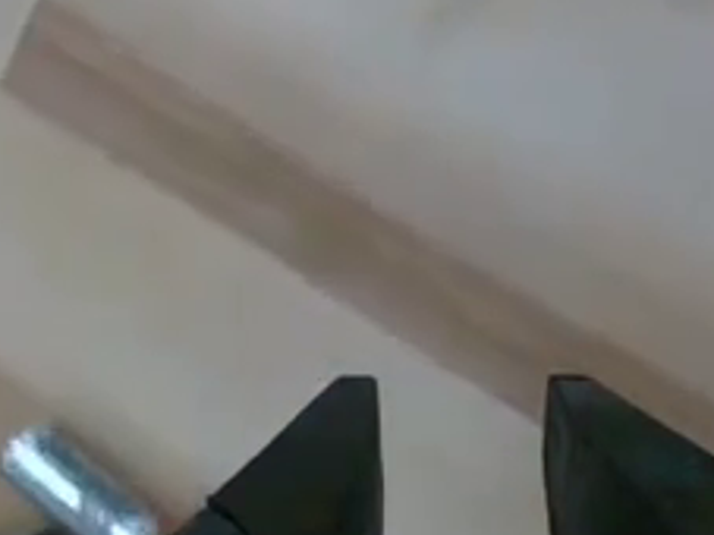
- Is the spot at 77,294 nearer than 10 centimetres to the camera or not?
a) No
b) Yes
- a
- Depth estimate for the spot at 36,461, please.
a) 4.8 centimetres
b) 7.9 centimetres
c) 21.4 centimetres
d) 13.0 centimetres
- c
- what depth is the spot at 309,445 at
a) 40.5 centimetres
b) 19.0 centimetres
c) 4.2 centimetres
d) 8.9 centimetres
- d
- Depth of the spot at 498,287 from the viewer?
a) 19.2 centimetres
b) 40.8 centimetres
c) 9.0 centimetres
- a
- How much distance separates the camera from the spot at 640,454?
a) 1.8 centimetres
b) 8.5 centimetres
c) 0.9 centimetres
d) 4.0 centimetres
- b
